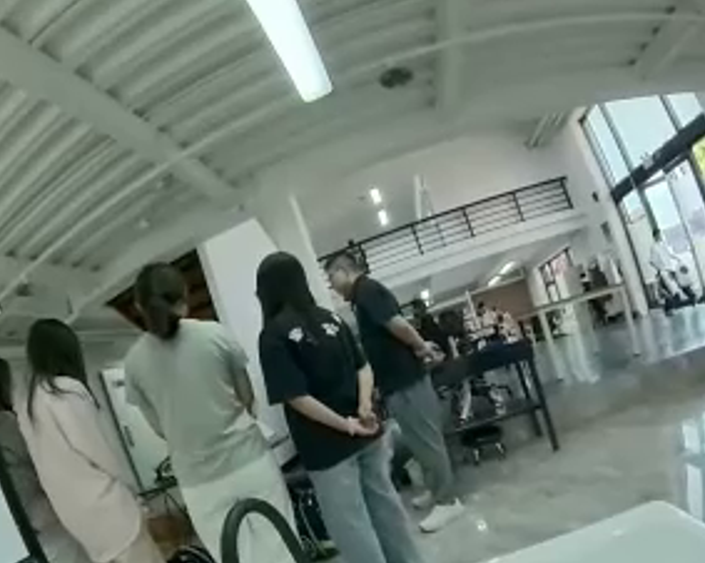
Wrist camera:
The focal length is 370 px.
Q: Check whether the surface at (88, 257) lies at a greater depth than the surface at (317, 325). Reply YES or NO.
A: YES
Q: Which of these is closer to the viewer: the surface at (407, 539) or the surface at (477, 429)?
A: the surface at (407, 539)
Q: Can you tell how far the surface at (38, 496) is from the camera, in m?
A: roughly 0.99 meters
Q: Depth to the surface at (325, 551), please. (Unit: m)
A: roughly 1.75 meters
